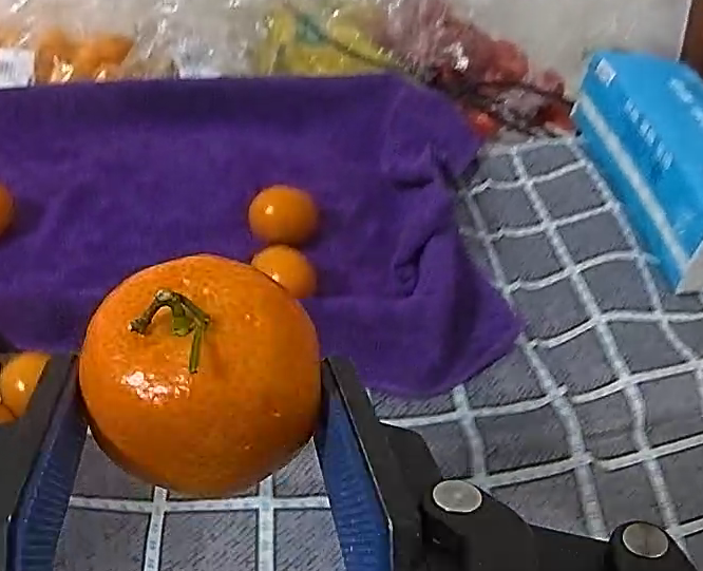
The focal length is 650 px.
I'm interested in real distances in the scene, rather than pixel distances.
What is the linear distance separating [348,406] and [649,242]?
304 mm

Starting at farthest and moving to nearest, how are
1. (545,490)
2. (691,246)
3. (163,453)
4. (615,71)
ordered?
(615,71), (691,246), (545,490), (163,453)

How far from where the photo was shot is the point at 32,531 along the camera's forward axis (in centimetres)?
7.3

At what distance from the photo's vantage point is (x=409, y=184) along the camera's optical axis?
1.152 feet

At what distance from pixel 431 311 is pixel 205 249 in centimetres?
13.4

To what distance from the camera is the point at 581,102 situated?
1.345ft

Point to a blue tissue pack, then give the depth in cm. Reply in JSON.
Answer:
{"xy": [685, 170], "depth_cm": 31.4}

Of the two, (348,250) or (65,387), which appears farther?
(348,250)

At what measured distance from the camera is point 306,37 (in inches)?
17.42

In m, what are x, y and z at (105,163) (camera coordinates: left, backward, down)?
(0.159, -0.397, -0.079)

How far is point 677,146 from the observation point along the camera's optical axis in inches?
12.85

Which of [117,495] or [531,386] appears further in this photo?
[531,386]

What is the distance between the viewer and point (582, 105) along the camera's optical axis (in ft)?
1.338

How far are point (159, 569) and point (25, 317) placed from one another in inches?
5.22

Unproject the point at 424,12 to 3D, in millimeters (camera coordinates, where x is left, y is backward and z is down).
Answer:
(-60, -444, -194)

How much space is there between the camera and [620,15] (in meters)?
0.546

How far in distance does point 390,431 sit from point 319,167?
1.041 feet

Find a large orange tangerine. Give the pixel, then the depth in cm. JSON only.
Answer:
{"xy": [200, 373], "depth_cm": 9.8}

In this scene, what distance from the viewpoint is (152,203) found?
37.0cm
